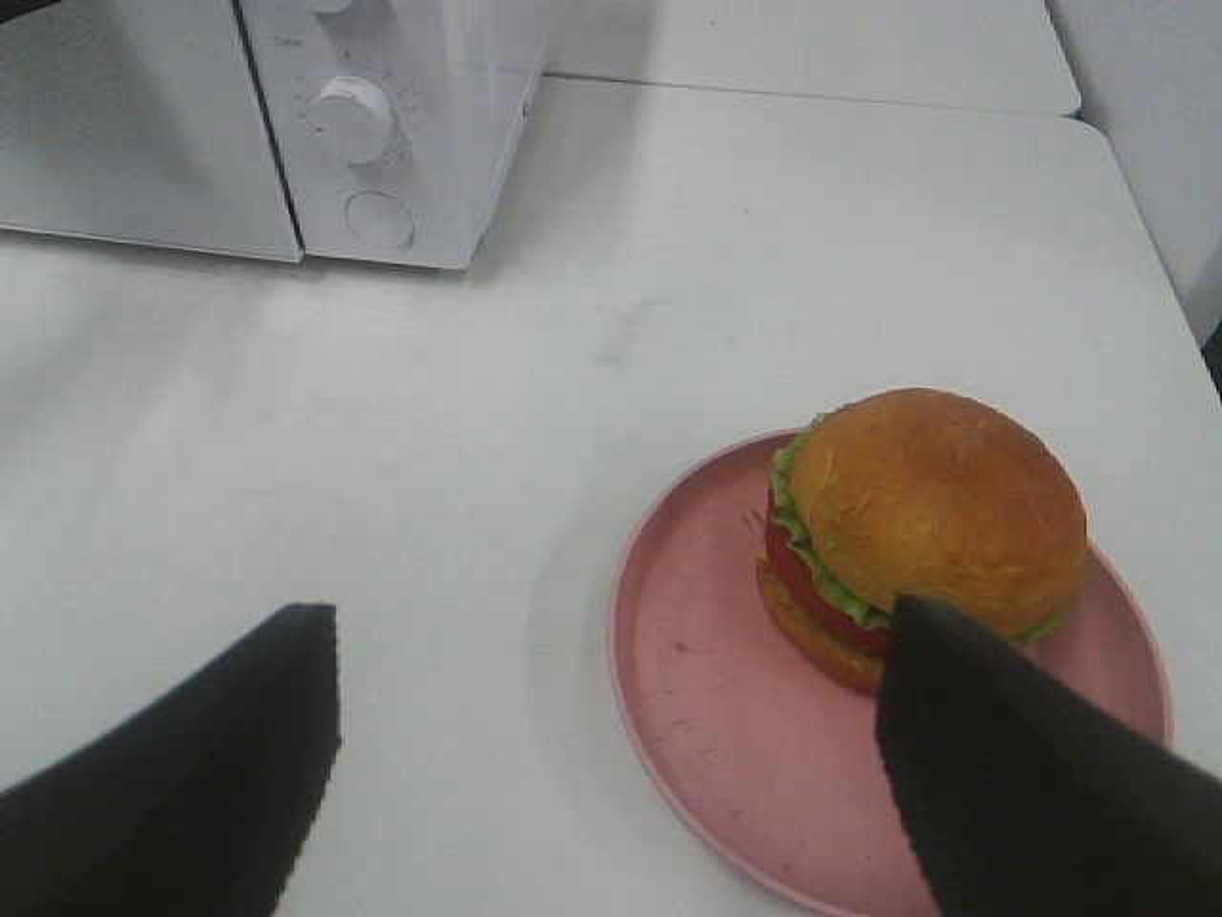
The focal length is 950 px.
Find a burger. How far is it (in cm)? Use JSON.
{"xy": [930, 516], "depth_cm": 32.3}
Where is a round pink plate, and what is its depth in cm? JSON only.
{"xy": [726, 746], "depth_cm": 36.7}
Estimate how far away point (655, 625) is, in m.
0.40
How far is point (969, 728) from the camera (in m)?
0.10
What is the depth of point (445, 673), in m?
0.39
